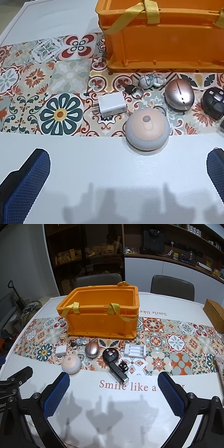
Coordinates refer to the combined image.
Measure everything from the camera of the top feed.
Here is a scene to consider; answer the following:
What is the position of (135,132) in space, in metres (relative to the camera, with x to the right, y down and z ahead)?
(0.037, 0.032, 0.304)

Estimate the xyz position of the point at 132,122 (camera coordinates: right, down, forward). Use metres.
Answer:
(0.032, 0.017, 0.313)

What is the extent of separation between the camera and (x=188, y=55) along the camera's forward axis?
1.188ft

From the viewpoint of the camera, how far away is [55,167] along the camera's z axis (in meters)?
0.323

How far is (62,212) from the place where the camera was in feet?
0.931

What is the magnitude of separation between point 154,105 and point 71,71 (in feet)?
0.664

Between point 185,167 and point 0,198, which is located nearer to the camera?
point 0,198

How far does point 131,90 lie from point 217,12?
0.214 m

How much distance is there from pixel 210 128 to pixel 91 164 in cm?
21.4

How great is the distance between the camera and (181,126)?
328 mm

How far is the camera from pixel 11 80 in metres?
0.452

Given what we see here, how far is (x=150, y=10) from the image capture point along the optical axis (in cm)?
27.1

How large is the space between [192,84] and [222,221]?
10.36 inches

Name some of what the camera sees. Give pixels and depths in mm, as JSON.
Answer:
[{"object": "orange crate", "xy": [172, 38], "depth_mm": 323}, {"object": "round pink gadget", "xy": [147, 130], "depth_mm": 300}]

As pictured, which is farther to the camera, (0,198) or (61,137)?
(61,137)

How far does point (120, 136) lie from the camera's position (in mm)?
336

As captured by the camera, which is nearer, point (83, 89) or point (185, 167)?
point (185, 167)

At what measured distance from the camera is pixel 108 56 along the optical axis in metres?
0.414
